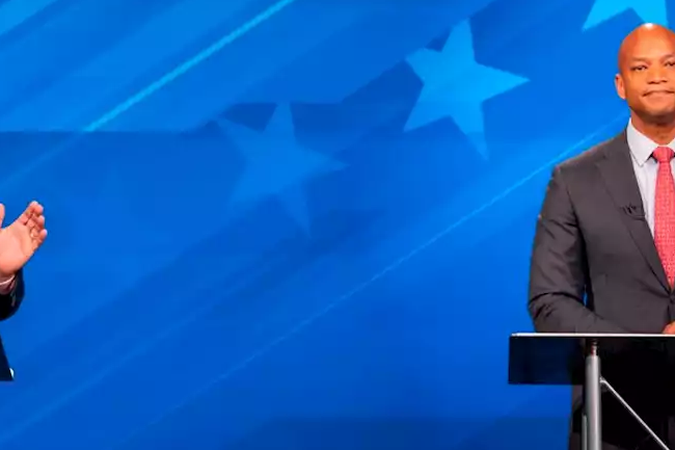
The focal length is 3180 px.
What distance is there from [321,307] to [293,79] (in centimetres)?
86

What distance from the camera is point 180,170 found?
471 inches

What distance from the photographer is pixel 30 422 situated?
11974 millimetres

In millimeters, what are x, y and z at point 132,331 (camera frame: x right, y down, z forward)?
(-776, 400, 12009)

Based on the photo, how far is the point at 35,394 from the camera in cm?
1198

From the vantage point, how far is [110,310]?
12.0 meters

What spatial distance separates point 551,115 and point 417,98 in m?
0.51

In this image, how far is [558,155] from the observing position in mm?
11935

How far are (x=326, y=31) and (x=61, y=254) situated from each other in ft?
4.27

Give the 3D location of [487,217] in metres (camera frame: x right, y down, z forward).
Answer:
(0.57, -0.03, 12.00)

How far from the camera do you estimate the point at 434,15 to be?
12.0 m

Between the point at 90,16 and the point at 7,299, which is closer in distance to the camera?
the point at 7,299

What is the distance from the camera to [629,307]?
284 inches

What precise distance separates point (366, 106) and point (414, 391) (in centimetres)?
108

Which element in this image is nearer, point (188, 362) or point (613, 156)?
point (613, 156)

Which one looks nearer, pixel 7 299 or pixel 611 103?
pixel 7 299

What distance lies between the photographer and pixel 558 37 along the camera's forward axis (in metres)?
12.0

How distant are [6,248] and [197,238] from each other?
17.6 feet

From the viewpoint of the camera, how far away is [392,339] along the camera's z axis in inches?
470

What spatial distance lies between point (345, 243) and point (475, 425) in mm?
841

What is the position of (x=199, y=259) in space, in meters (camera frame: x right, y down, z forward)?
(-0.52, 0.13, 11.99)
